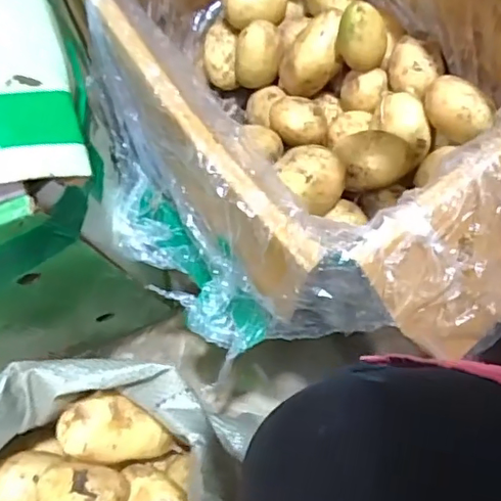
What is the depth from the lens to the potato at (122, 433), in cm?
45.5
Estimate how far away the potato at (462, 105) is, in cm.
60.8
